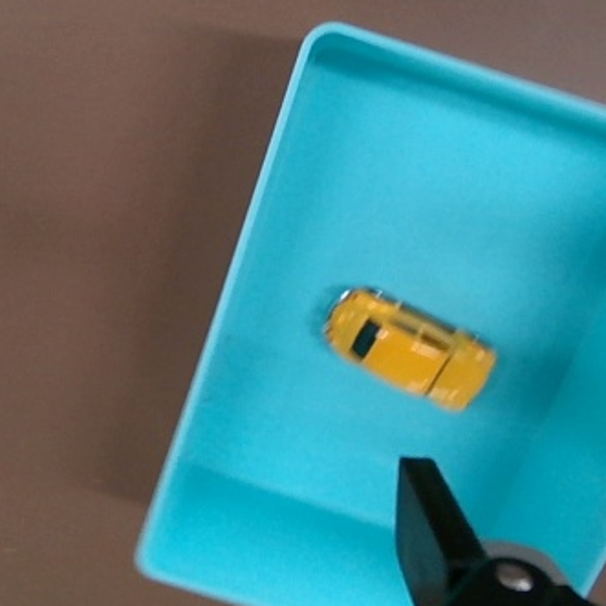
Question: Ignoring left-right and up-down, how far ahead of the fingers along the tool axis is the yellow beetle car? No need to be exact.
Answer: 26 cm

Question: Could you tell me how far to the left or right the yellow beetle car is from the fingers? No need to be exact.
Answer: right by 11 cm

